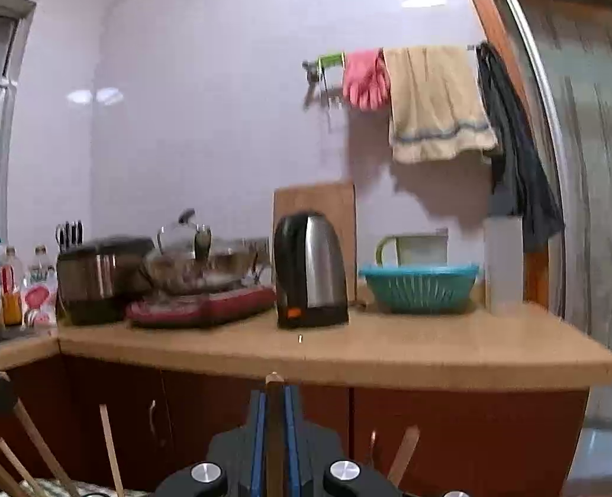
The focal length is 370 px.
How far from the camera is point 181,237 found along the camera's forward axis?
31.25 inches

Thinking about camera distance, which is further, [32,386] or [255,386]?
[32,386]

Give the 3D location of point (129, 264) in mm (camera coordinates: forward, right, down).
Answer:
(931, -489, 31)

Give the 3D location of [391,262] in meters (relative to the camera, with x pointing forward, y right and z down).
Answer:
(0.851, 0.204, 0.029)

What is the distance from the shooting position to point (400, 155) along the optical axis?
0.964 meters

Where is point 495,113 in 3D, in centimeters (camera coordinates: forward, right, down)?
(84.3, 51.3, -38.4)

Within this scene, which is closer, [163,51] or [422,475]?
[422,475]

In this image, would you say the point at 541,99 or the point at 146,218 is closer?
the point at 541,99

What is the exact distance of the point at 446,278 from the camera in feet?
2.318

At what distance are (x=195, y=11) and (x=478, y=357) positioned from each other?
1599 millimetres

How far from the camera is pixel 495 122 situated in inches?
33.20

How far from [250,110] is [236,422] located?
998 millimetres

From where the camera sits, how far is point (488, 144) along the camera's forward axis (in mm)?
826

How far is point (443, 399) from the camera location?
1.468 ft

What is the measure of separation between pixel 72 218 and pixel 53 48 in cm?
88.7

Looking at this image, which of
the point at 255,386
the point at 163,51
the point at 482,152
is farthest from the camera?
the point at 163,51

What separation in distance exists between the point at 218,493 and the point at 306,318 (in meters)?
0.622

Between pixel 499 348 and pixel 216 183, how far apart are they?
102.6cm

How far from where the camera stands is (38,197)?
1.212 metres

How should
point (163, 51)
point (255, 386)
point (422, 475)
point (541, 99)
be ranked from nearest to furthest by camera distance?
point (422, 475)
point (255, 386)
point (541, 99)
point (163, 51)

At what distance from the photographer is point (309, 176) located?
111.5cm

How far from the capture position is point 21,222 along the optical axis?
112.9 centimetres

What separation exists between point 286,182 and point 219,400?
74.4 cm
